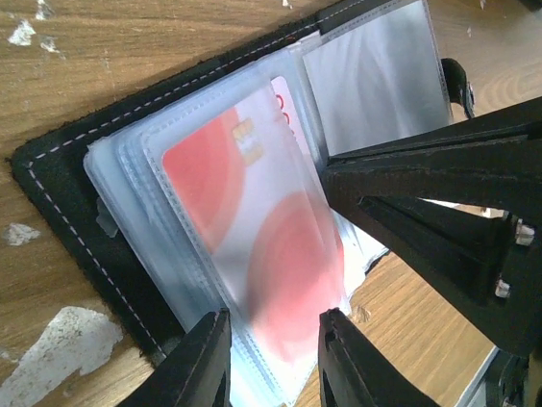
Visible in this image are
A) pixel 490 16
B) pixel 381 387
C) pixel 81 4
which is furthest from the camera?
pixel 490 16

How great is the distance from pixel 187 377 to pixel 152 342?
4.0cm

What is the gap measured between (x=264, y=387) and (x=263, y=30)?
4.30 inches

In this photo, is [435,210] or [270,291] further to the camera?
[435,210]

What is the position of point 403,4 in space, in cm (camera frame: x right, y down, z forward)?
(5.5, -8.2, 15.3)

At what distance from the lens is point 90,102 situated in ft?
0.283

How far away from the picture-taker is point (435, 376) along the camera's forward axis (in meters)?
0.231

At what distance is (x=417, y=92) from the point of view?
0.150 metres

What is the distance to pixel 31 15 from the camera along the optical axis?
0.077 m

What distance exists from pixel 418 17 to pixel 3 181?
15.8 centimetres

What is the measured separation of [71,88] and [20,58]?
0.011m

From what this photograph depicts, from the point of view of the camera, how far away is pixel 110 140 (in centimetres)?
7.9

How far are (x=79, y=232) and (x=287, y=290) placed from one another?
0.194ft

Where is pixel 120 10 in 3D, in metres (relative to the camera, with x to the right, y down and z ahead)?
(-0.036, -0.046, 0.089)

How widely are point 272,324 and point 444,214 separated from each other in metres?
0.072

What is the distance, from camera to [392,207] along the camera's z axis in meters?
0.132

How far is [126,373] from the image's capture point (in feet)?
0.322

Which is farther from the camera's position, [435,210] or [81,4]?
[435,210]

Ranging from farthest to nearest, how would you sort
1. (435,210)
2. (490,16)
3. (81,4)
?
(490,16), (435,210), (81,4)

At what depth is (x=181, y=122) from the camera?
0.086 metres

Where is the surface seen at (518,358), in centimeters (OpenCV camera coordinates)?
(21.2, 13.3, 32.1)

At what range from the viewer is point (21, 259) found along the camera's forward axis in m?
0.080

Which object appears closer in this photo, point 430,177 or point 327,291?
point 430,177
